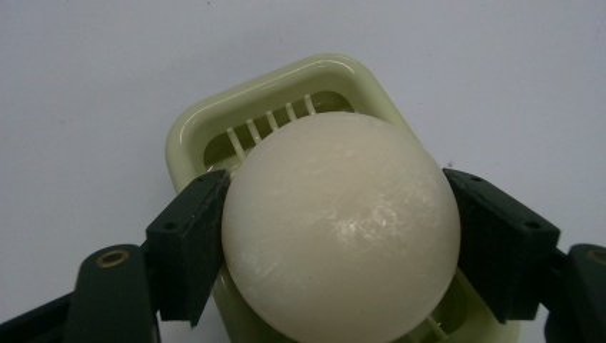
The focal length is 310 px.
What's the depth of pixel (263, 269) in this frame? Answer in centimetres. Close to 7.1 centimetres.
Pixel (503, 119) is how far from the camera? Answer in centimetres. Estimated at 14.9 centimetres.
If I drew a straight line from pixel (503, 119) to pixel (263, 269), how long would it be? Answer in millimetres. roughly 140 millimetres
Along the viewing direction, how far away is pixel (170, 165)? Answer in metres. Around 0.110 metres.
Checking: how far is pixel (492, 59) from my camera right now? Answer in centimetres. Pixel (492, 59) sits about 16.0 centimetres away.
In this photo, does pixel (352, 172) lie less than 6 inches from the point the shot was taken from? yes
